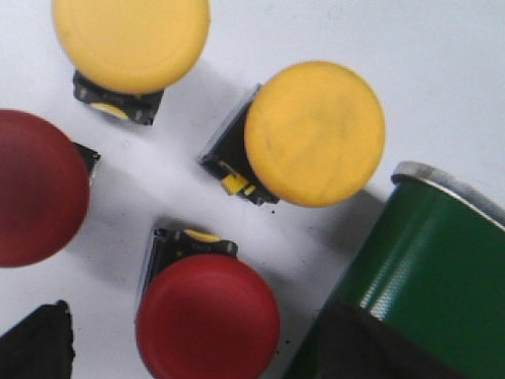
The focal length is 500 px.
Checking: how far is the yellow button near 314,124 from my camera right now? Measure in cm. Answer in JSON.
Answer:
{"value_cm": 13.0}
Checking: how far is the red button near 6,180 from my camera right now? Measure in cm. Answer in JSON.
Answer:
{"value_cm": 12.0}
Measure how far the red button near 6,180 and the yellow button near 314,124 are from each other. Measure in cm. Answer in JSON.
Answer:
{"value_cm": 7.8}
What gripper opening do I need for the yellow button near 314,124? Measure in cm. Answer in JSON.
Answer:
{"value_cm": 3.8}
